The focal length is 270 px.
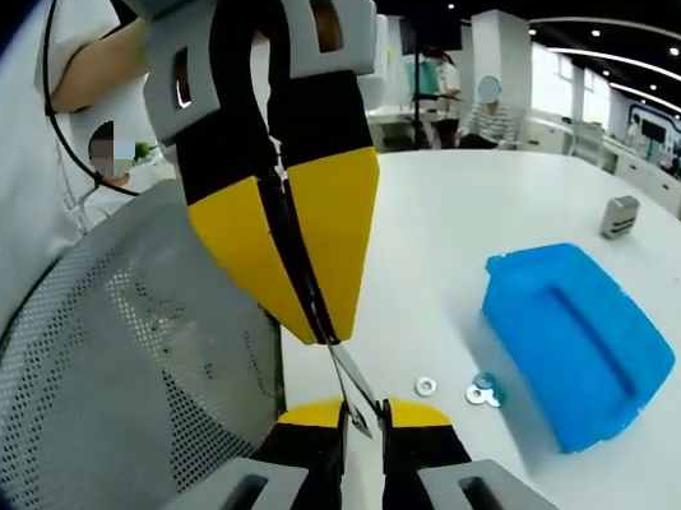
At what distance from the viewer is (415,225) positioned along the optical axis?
348mm

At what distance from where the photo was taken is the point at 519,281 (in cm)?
20.1

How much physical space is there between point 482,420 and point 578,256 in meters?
0.179

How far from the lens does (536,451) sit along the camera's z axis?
10.2cm

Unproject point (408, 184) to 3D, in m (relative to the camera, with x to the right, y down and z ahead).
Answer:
(0.125, -0.133, 0.478)

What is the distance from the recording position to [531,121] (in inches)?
97.98

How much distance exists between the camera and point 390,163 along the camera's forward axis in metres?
0.603

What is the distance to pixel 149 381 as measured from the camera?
10.8 centimetres

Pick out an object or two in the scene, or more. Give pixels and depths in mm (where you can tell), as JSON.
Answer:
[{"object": "container", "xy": [577, 343], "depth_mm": 156}, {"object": "tweezers", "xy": [352, 366]}]

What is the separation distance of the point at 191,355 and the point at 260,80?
4.329 m

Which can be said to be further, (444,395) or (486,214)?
(486,214)

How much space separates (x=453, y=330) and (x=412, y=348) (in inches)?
1.55

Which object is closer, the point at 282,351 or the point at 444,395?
the point at 444,395

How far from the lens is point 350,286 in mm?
62

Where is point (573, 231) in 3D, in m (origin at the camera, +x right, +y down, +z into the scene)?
(0.359, -0.043, 0.302)

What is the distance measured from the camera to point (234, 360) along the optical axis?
0.566ft

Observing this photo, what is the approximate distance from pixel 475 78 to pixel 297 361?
4782 mm
